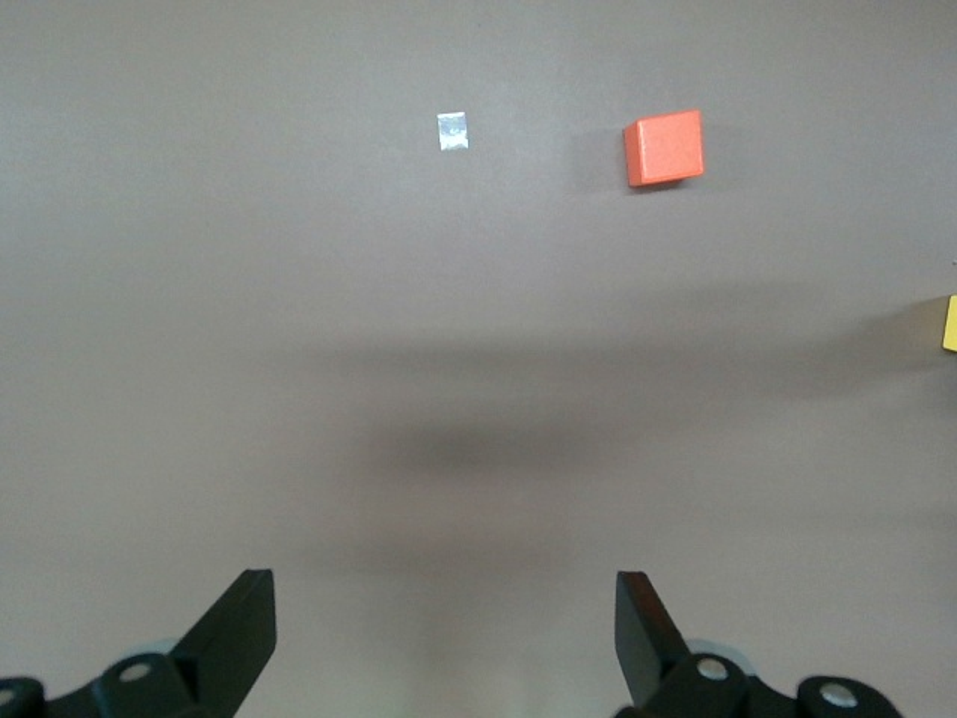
finger alignment to the orange cube at (663,142): 15.3 centimetres right; 21.2 centimetres up
the orange cube at (663,142) camera range: 45.8 centimetres
